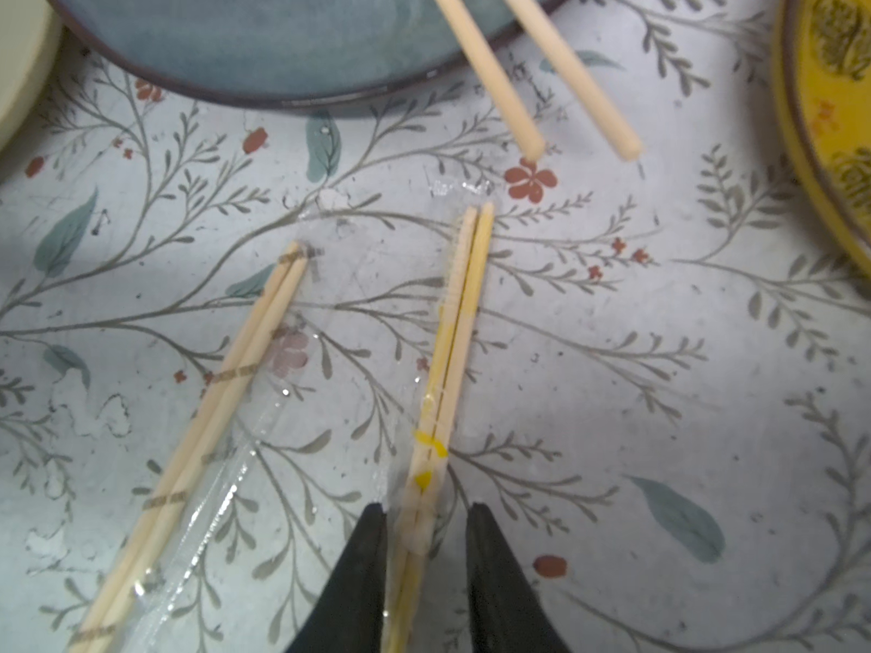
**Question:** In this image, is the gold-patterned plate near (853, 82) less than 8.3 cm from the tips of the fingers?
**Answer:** No

